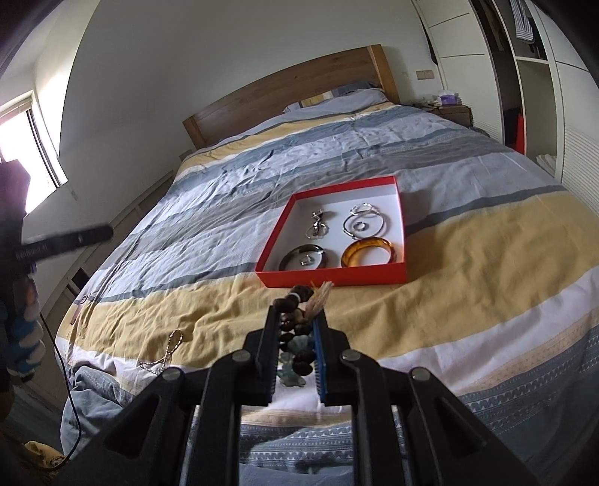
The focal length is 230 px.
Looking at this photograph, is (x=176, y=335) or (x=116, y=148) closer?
(x=176, y=335)

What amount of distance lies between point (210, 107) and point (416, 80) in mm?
1817

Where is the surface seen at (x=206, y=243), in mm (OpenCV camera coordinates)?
(-219, -20, 530)

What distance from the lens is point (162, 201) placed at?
1248 millimetres

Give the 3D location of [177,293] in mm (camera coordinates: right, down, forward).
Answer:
(-239, 84, 413)

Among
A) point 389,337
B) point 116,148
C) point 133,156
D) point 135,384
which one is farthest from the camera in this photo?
point 133,156

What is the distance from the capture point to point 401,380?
0.07 m

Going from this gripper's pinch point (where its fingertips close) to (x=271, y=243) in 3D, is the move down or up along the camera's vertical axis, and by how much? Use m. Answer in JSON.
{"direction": "up", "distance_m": 0.050}

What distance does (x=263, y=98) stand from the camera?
157.9 cm

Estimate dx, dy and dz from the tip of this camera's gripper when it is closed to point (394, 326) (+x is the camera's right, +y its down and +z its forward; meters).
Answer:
(0.099, 0.041, 0.084)

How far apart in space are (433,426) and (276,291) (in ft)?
0.96

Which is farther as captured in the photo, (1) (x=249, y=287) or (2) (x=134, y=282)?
(2) (x=134, y=282)

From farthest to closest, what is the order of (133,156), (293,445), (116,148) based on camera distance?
(133,156)
(116,148)
(293,445)

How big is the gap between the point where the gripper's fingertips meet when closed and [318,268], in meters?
0.19

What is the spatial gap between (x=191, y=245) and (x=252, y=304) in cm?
33.2

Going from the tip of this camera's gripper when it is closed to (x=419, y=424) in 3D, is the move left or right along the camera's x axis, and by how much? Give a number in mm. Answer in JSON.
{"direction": "right", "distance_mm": 34}

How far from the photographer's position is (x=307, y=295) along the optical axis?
0.12 m

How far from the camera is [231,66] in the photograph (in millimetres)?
1423

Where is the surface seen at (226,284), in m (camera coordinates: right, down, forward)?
(-0.120, 0.056, 0.379)

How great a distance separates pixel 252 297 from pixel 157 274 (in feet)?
1.17

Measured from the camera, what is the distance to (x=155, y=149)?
188.2 cm

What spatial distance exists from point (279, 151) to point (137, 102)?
193.4 cm

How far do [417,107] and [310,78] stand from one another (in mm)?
875

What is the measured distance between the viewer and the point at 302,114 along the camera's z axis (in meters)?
1.41

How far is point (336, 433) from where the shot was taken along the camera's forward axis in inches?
5.66

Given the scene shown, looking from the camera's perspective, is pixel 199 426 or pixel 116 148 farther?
pixel 116 148

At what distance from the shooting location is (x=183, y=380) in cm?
6.5
